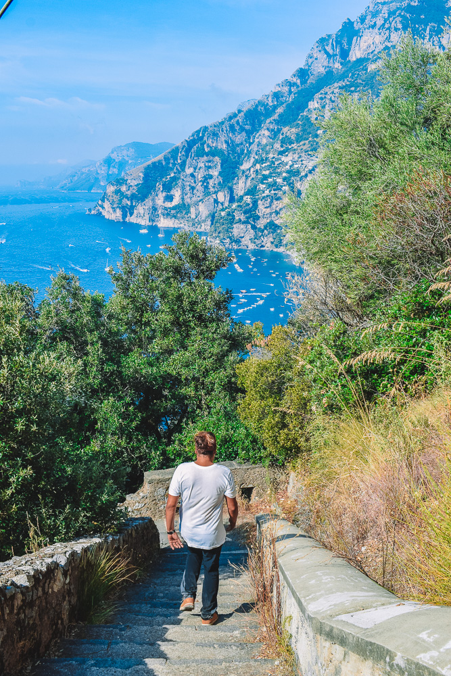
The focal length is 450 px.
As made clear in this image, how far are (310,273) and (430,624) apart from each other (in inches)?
387

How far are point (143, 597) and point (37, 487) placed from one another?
1632mm

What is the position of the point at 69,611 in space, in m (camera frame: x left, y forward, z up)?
(1.25, 3.58, -2.18)

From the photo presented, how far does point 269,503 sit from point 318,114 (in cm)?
1289

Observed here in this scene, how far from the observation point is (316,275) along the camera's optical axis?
10.5m

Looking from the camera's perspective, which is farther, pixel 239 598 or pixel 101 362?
pixel 101 362

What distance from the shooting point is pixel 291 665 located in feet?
8.99

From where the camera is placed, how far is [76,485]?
15.6 feet

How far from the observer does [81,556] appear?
392 centimetres

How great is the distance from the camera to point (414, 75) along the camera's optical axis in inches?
506

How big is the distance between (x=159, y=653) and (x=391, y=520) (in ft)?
6.07

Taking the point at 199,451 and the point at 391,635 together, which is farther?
the point at 199,451

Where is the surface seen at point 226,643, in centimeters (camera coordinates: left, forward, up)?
(-1, 331, -225)

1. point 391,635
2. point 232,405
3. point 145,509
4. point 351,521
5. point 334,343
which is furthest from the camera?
point 232,405

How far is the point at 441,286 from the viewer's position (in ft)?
23.5

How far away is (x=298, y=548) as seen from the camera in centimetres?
336

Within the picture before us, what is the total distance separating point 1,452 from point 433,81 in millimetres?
13736

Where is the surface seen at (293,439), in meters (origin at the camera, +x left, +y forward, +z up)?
(-1.35, 8.95, -2.02)

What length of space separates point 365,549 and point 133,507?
7.66 meters

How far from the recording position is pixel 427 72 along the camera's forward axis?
42.1 feet

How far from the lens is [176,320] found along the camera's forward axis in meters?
16.2

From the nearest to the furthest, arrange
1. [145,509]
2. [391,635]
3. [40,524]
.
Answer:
1. [391,635]
2. [40,524]
3. [145,509]

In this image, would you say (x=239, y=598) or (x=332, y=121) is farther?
(x=332, y=121)
